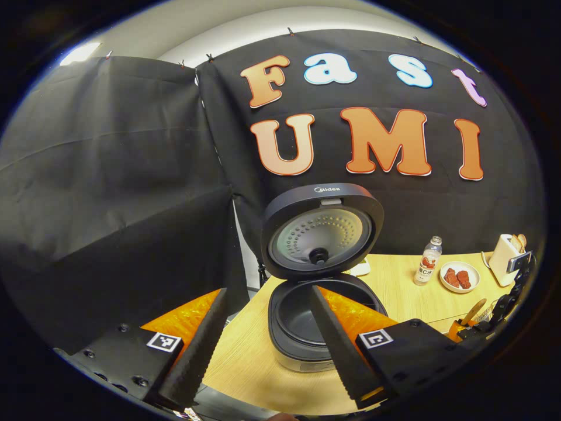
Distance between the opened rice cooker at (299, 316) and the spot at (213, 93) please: 128.2 cm.
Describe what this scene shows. A gripper with two orange and black fingers is held over a light wooden table, facing an appliance with its lid open. A bottle, a plate of brown food and a white appliance are on the right side of the table. Behind it all, black cloth hangs with large colourful letters reading "Fast UMI".
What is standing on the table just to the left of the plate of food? A clear bottle with a label
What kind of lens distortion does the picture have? Fisheye, with curved, dark edges
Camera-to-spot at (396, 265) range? 60.9 cm.
